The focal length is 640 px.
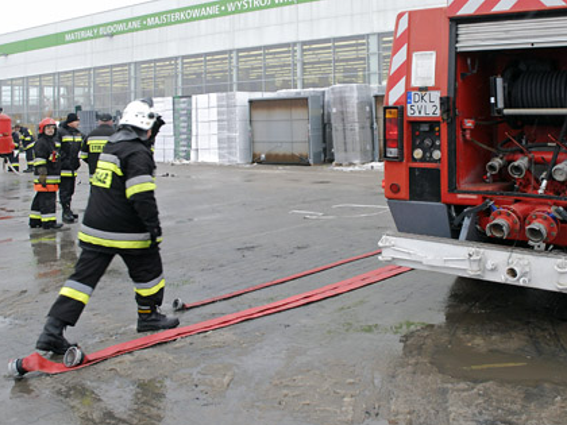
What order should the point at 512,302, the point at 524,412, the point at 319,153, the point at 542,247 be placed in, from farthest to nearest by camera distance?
the point at 319,153 > the point at 512,302 > the point at 542,247 > the point at 524,412

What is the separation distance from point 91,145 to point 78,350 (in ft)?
17.6

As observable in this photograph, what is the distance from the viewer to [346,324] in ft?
15.8

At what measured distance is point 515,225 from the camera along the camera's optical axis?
4453mm

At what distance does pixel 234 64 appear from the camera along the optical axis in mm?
32921

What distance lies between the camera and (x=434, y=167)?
16.0 feet

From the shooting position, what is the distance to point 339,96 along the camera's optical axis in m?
21.4

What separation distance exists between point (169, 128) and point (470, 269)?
22.8m

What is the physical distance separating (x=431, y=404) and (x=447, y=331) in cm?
123

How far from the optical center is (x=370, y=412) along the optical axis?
3.36m

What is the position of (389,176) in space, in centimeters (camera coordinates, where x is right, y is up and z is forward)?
(84, 29, 506)

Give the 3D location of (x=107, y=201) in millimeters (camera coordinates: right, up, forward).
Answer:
(-1204, 76, 4491)

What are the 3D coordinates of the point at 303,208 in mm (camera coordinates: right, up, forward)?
(349, 72, 11292)

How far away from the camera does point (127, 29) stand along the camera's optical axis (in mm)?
38444

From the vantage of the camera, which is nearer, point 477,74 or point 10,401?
point 10,401

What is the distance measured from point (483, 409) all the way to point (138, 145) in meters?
2.81

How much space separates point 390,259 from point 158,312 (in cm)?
179

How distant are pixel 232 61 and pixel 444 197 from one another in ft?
96.6

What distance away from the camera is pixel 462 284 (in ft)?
19.0

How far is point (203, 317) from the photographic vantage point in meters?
5.16

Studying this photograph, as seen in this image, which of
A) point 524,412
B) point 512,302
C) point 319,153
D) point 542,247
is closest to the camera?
point 524,412

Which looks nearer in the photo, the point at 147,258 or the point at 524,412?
the point at 524,412

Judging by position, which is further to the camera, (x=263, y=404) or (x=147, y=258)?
(x=147, y=258)
